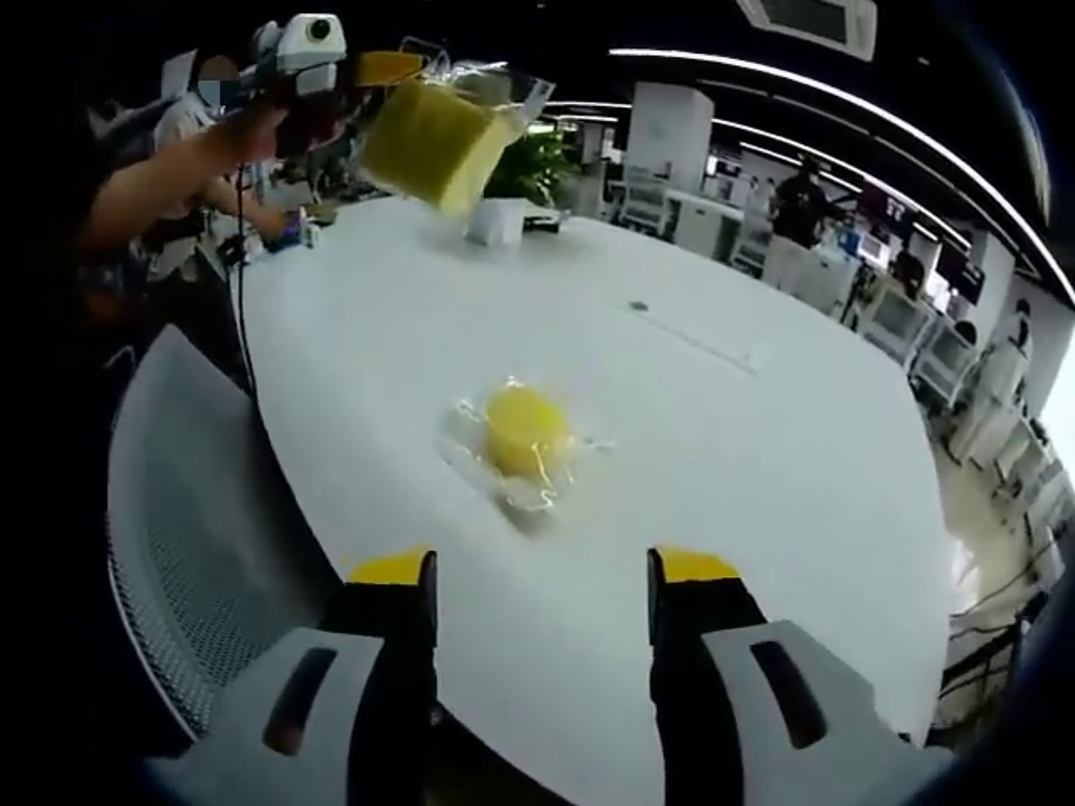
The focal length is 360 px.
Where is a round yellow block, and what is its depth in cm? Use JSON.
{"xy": [528, 440], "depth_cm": 29.5}
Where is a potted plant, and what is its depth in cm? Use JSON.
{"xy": [534, 168], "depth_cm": 69.4}
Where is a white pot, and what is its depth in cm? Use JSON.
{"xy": [498, 217], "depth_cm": 77.4}
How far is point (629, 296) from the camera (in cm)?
64.5
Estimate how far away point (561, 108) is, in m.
4.485
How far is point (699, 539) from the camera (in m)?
0.268
